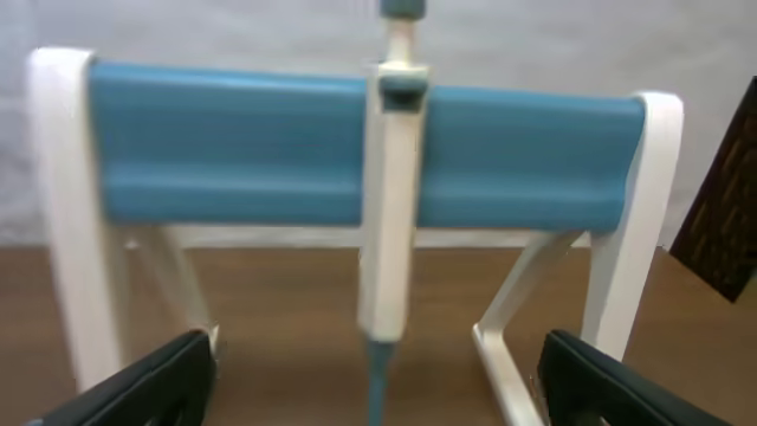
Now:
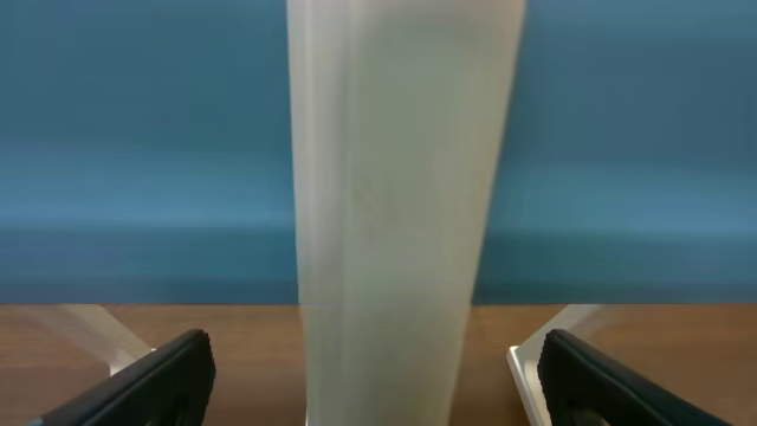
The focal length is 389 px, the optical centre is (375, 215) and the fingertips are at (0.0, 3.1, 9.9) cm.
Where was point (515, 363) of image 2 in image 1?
[476, 333]
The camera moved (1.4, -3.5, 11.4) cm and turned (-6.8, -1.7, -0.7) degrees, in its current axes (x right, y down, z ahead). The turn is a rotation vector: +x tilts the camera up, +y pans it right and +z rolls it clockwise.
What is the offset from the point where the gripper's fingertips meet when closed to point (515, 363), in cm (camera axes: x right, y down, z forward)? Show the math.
Match in image 1: (476, 333)
Lens distortion: small
Without the rotation = (476, 333) rotated by (6.8, 1.7, 0.7) degrees = (484, 286)
Parallax in y = 286 - 363 = -77 px
Pixels from centre = 286 - 215 = 71 px
Depth = (focal length * move down - pixels from centre * move ahead) / parallax = (389 * (-3.5) - 71 * 11.4) / (-77) = (-1361.5 - 809.4) / (-77) = -2170.9 / (-77) = 28.2 cm
Right of the camera ≈ 10.2 cm
Down from the camera ≈ 10.9 cm
Offset = (right, down, depth) - fingertips = (10.2, 10.9, 28.2) - (0.0, 3.1, 9.9) = (10.2, 7.8, 18.3) cm
Is that point where the fingertips would close? no
